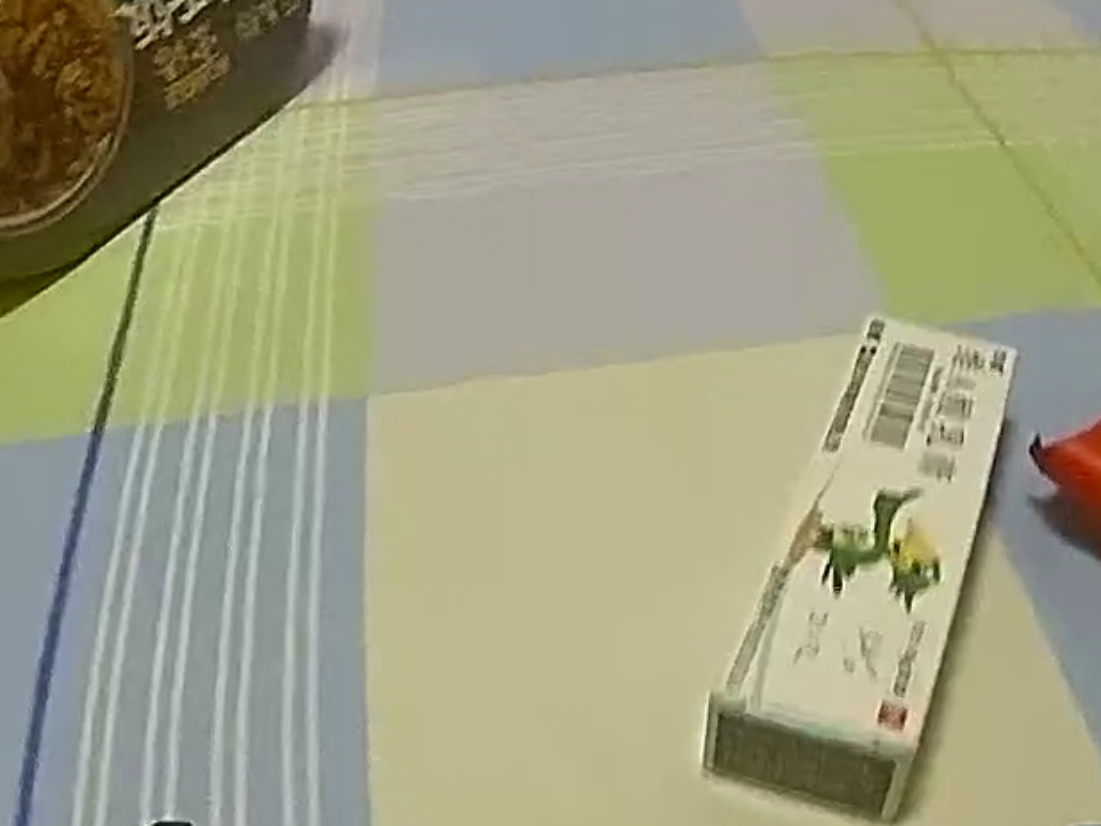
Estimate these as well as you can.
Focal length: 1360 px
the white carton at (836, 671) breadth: 35 millimeters
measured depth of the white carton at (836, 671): 235 millimeters
